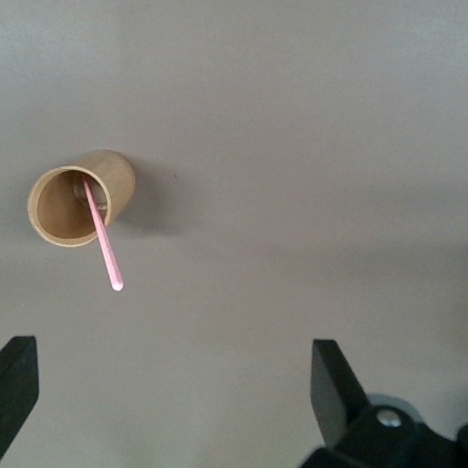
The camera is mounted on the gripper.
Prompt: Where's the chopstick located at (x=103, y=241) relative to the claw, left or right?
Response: left

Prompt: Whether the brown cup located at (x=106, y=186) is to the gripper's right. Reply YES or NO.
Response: NO.

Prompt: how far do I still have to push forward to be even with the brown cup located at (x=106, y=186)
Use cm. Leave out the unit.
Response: 29.5

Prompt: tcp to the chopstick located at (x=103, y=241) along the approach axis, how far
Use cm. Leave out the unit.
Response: 26.3

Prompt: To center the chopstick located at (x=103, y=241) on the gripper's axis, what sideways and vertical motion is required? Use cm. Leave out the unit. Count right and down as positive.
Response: -8.5, 2.7

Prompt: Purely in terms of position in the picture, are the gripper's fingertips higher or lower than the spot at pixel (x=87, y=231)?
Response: Lower.

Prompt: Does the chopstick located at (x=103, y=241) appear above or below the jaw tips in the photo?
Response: Above.

